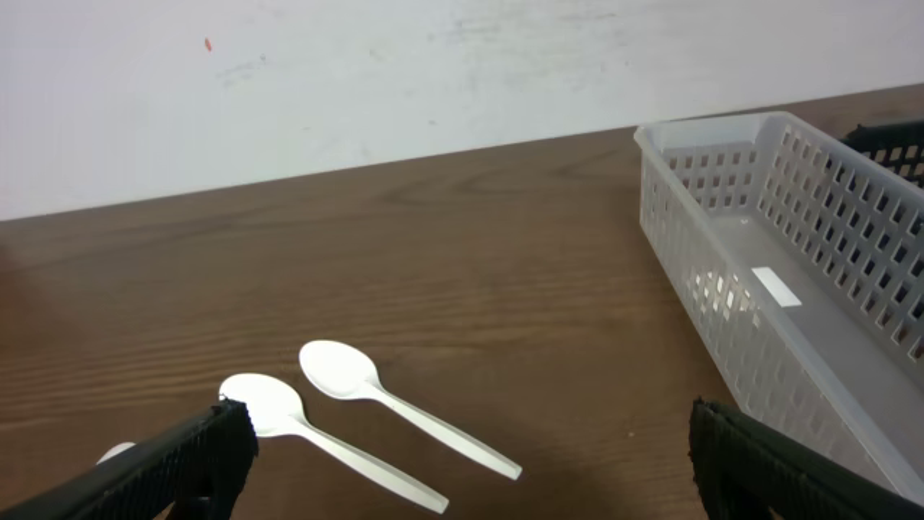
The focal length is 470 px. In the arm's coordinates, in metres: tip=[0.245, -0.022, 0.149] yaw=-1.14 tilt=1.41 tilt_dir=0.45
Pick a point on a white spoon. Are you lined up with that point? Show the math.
White spoon: pixel (338, 367)
Where the gripper would land, going straight down: below the image
Gap right in the image ≈ -0.101 m
Gap up in the image ≈ 0.159 m
Image right, in the arm's axes = (cos(yaw), sin(yaw)) = (cos(-1.14), sin(-1.14)) = (0.418, -0.909)
Image up, in the arm's axes = (-sin(yaw), cos(yaw)) = (0.909, 0.418)
Move = gap right × image right + gap up × image up = -0.101 × (0.418, -0.909) + 0.159 × (0.909, 0.418) = (0.102, 0.158) m
Target = tip + move = (0.245, -0.022) + (0.102, 0.158) = (0.347, 0.136) m
Length of the move = √(0.102² + 0.158²) = 0.188 m
Lined up (within 0.02 m)? 0.188 ≥ 0.02, so no
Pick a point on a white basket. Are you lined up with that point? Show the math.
White basket: pixel (765, 197)
Where the gripper would land, going straight down: below the image
Gap right in the image ≈ 0.246 m
Gap up in the image ≈ 0.303 m
Image right, in the arm's axes = (cos(yaw), sin(yaw)) = (cos(-1.14), sin(-1.14)) = (0.418, -0.909)
Image up, in the arm's axes = (-sin(yaw), cos(yaw)) = (0.909, 0.418)
Move = gap right × image right + gap up × image up = 0.246 × (0.418, -0.909) + 0.303 × (0.909, 0.418) = (0.378, -0.097) m
Target = tip + move = (0.245, -0.022) + (0.378, -0.097) = (0.623, -0.119) m
Length of the move = √(0.378² + (-0.097)²) = 0.390 m
Lined up (within 0.02 m)? 0.390 ≥ 0.02, so no
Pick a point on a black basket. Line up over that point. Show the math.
Black basket: pixel (890, 143)
Where the gripper would land, going straight down: below the image
Gap right in the image ≈ 0.302 m
Gap up in the image ≈ 0.269 m
Image right, in the arm's axes = (cos(yaw), sin(yaw)) = (cos(-1.14), sin(-1.14)) = (0.418, -0.909)
Image up, in the arm's axes = (-sin(yaw), cos(yaw)) = (0.909, 0.418)
Move = gap right × image right + gap up × image up = 0.302 × (0.418, -0.909) + 0.269 × (0.909, 0.418) = (0.371, -0.162) m
Target = tip + move = (0.245, -0.022) + (0.371, -0.162) = (0.616, -0.184) m
Length of the move = √(0.371² + (-0.162)²) = 0.405 m
Lined up already (within 0.02 m)? 0.405 ≥ 0.02, so no
